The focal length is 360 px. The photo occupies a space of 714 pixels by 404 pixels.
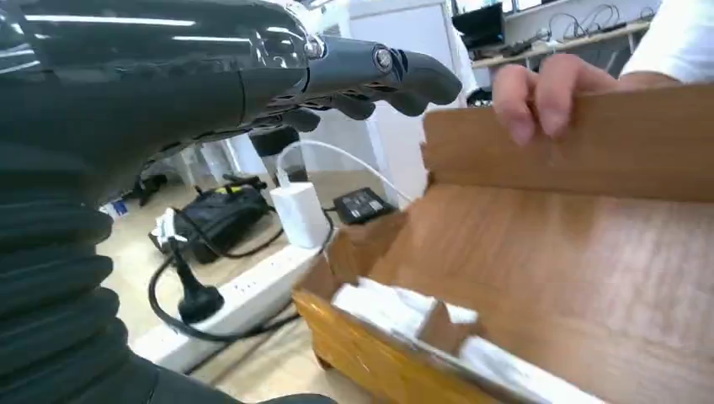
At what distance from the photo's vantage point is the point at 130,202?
1.05 meters

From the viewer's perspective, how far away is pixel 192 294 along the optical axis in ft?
0.98
